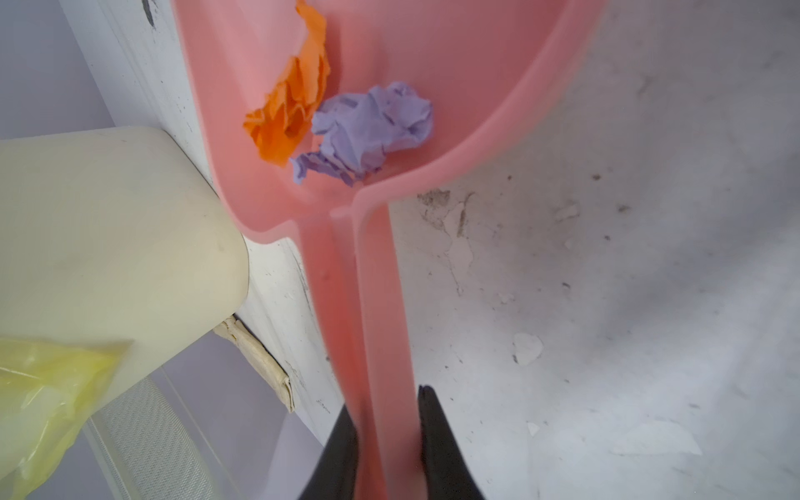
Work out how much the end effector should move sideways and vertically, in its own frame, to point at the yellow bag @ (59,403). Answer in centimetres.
Move 21.7 centimetres to the left and 8.1 centimetres down.
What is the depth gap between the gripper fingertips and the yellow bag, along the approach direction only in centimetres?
6.3 centimetres.
